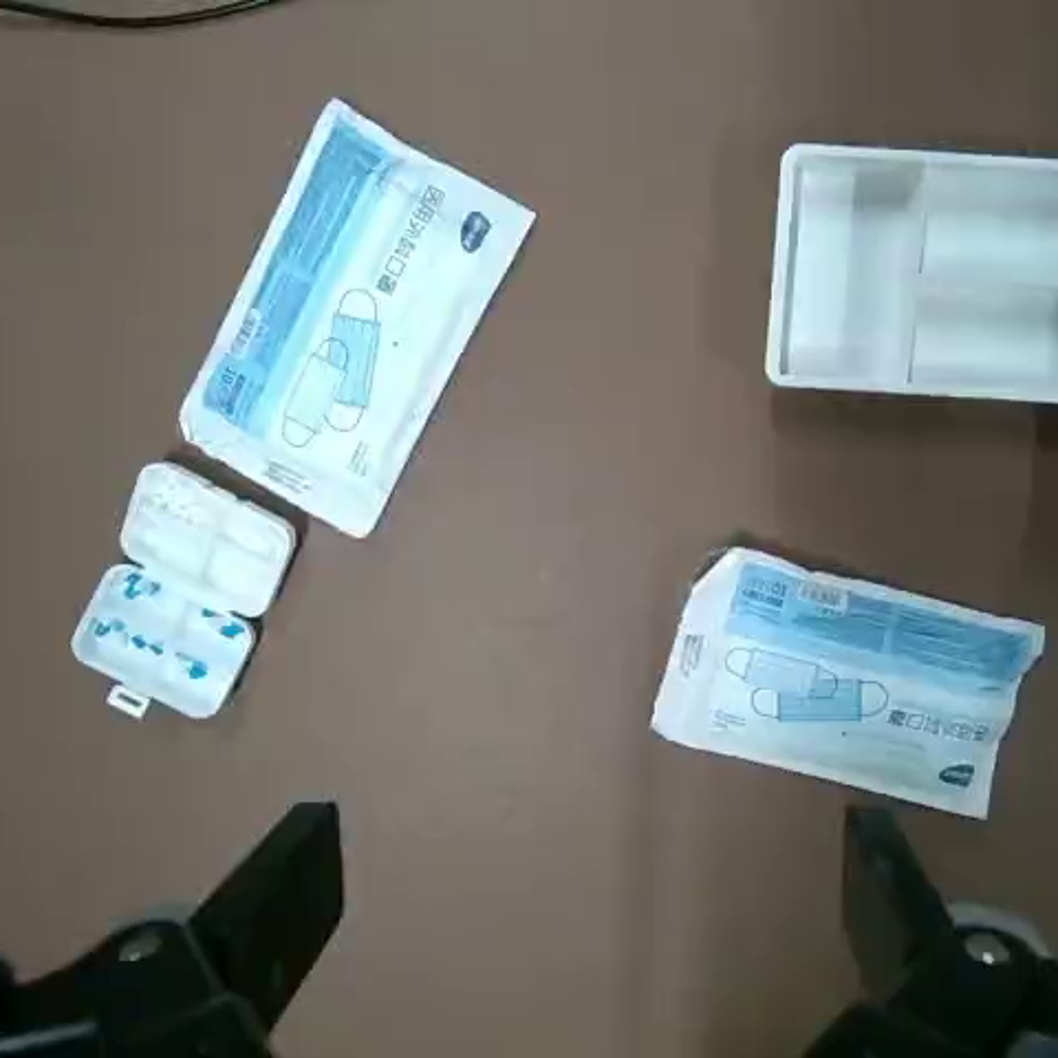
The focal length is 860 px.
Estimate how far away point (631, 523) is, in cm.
58.3
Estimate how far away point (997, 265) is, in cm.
55.1
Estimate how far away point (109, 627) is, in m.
0.591
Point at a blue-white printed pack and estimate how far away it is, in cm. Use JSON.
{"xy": [386, 252], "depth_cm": 54.9}
